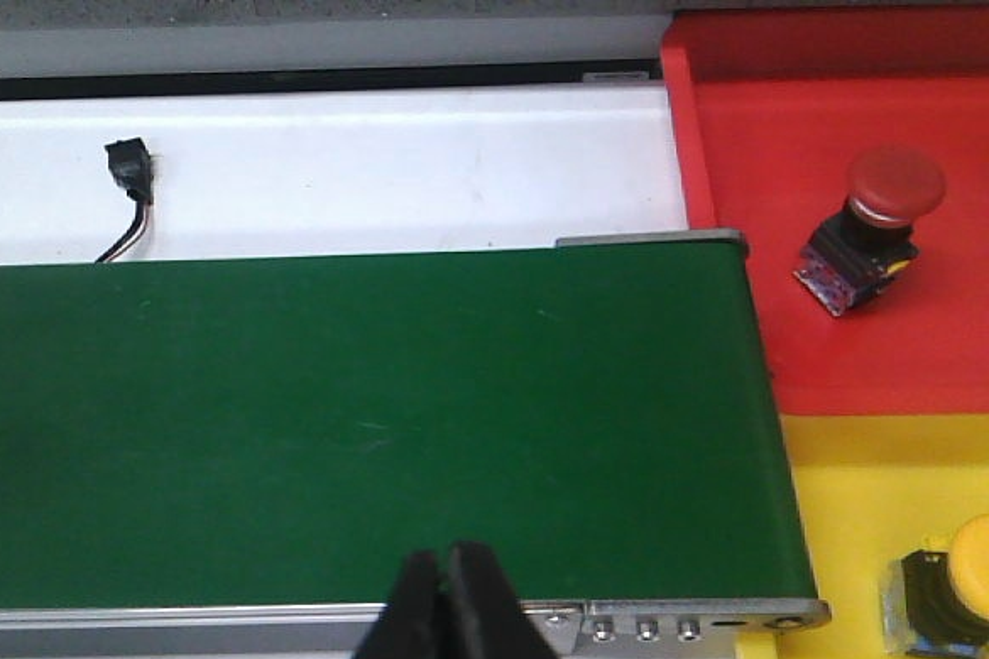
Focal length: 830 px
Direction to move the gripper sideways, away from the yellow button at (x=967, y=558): left.
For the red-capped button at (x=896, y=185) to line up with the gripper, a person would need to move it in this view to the left.
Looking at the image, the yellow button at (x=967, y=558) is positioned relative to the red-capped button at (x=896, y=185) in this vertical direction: down.
